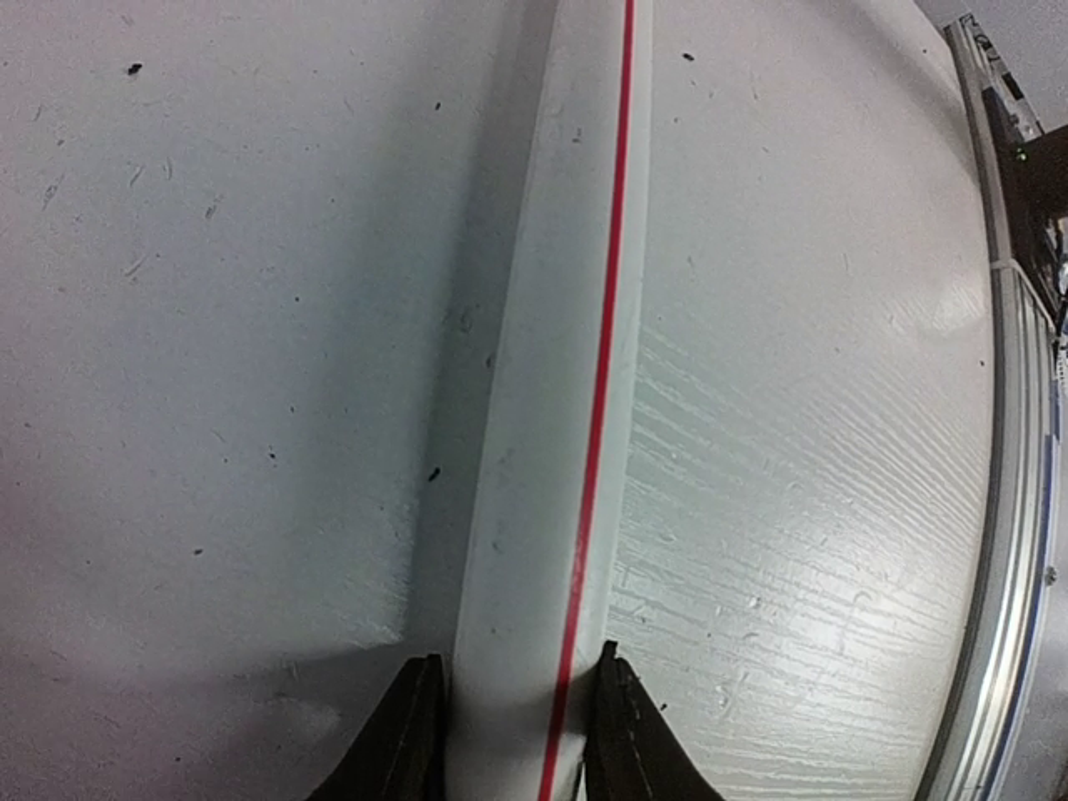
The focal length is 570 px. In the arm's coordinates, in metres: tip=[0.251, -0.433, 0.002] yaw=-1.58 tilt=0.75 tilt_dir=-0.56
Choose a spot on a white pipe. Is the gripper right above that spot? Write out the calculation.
White pipe: pixel (558, 429)
Going straight down, the gripper lands at: (521, 677)
Error right in the image ≈ 0.005 m
Error up in the image ≈ 0.045 m
Image right, in the arm's axes = (cos(yaw), sin(yaw)) = (cos(-1.58), sin(-1.58)) = (-0.009, -1.000)
Image up, in the arm's axes = (-sin(yaw), cos(yaw)) = (1.000, -0.009)
Move = error right × image right + error up × image up = 0.005 × (-0.009, -1.000) + 0.045 × (1.000, -0.009) = (0.045, -0.005) m
New position = tip + move = (0.251, -0.433) + (0.045, -0.005) = (0.296, -0.438) m
Length of the move = √(0.045² + (-0.005)²) = 0.045 m
Lined up (within 0.02 m)? 0.045 ≥ 0.02, so no
